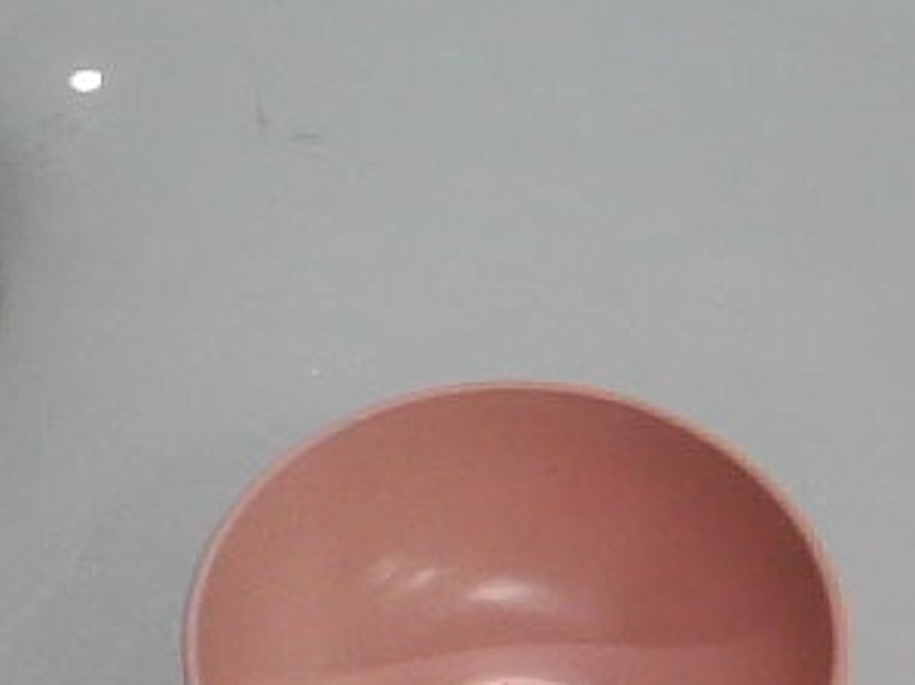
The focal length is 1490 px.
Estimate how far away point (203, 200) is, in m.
0.519
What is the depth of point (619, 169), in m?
0.530
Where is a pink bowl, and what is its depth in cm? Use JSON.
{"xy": [488, 555], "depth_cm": 39.5}
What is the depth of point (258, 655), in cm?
36.3
